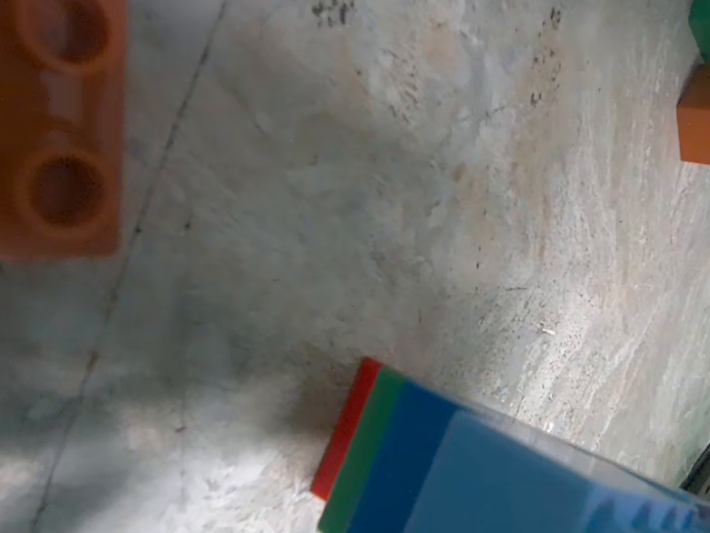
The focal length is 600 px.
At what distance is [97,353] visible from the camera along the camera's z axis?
0.351ft

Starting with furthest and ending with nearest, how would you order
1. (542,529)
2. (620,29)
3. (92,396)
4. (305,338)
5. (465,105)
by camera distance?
(620,29), (465,105), (305,338), (92,396), (542,529)

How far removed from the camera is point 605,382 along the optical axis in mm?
262

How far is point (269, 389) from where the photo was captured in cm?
13.1

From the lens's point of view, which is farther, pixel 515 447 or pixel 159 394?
pixel 159 394

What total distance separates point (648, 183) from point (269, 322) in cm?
20.0

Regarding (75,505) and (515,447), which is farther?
(75,505)

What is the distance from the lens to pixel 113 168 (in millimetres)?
79

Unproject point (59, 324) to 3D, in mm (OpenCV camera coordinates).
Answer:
(-42, 8, 102)

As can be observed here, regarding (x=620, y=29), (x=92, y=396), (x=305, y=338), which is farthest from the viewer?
(x=620, y=29)

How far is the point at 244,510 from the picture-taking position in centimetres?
13.3

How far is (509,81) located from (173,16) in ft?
0.31

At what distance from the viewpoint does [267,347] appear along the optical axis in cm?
12.8

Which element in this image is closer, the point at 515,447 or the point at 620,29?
the point at 515,447

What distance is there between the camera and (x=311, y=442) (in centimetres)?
14.2

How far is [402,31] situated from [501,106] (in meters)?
0.04

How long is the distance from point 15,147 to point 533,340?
6.59 inches

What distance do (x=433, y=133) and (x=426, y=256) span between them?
30 mm

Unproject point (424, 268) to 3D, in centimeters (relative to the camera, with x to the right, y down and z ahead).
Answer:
(1.9, 0.1, 15.6)

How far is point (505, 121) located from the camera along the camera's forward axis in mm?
168

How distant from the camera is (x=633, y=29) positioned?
0.690ft

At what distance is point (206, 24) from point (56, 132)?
39mm

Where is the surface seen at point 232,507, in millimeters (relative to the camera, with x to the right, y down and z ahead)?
(-23, 47, 131)
